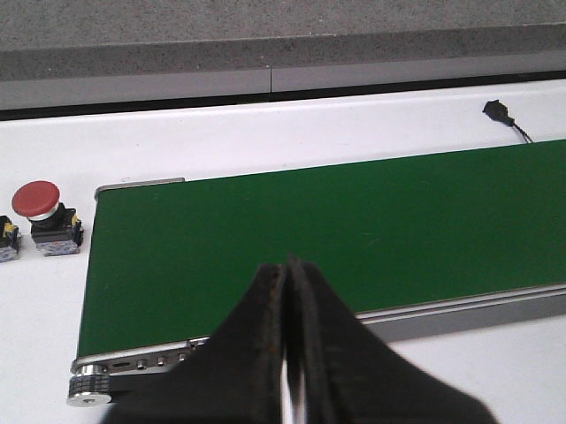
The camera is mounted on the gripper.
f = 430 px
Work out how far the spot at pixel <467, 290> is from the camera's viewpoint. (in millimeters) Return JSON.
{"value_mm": 338}
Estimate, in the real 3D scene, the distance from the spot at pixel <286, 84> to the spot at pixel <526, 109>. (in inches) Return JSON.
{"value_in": 12.6}
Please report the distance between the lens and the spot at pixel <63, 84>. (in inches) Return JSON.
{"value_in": 20.6}
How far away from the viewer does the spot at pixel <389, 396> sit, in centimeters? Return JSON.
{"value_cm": 6.1}
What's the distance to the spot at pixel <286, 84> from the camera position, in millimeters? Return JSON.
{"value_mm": 570}
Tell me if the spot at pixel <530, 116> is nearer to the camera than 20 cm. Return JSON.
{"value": false}
